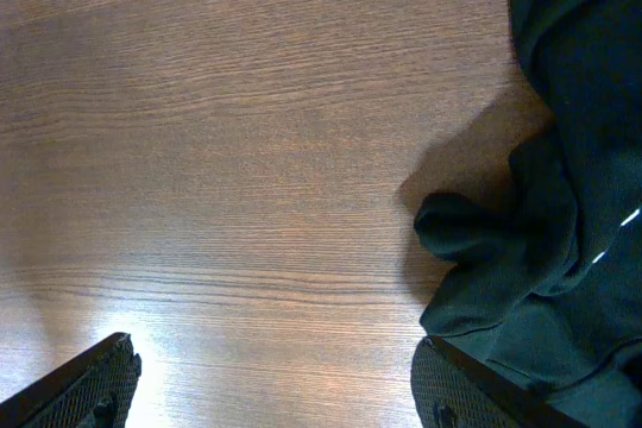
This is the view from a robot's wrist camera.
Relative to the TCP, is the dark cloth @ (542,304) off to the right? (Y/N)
Y
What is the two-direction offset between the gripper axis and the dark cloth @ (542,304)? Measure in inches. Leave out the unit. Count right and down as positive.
[7.4, 3.9]
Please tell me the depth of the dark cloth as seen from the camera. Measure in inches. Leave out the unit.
10.6
